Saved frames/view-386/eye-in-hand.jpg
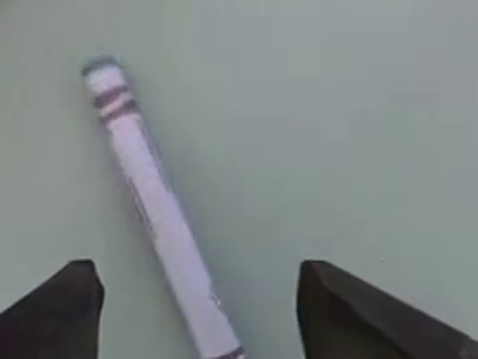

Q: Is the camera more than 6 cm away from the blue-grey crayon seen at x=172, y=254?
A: Yes
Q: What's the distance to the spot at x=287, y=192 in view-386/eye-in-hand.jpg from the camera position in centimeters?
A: 14.1 cm
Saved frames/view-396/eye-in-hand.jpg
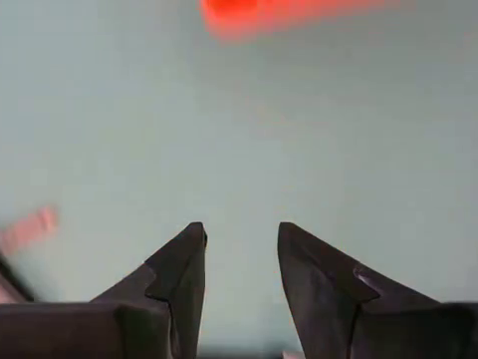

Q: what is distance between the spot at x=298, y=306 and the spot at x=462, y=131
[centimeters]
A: 16.7 cm
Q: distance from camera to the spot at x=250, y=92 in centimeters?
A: 19.7 cm
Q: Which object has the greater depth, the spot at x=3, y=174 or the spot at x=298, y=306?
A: The spot at x=3, y=174
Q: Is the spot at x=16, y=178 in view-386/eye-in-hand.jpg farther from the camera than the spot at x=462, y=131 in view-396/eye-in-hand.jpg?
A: No
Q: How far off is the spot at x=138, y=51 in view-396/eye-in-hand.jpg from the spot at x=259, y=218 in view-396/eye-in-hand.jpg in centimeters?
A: 14.3 cm
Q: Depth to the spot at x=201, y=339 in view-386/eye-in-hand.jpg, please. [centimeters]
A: 13.5 cm
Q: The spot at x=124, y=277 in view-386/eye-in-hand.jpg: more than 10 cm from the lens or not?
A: Yes
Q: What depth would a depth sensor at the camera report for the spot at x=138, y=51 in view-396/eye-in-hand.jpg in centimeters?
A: 19.0 cm
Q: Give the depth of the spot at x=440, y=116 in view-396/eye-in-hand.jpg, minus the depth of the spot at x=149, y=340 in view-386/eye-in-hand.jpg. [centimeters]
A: 5.7 cm
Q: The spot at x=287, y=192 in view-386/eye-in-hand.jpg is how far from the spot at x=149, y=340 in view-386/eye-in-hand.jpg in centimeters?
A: 4.4 cm
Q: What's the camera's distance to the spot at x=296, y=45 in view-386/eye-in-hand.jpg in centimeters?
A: 14.3 cm
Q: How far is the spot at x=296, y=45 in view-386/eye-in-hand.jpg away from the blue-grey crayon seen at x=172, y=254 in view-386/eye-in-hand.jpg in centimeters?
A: 5.4 cm
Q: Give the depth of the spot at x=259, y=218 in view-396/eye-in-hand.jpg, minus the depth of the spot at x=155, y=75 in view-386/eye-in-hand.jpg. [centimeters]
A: 10.7 cm
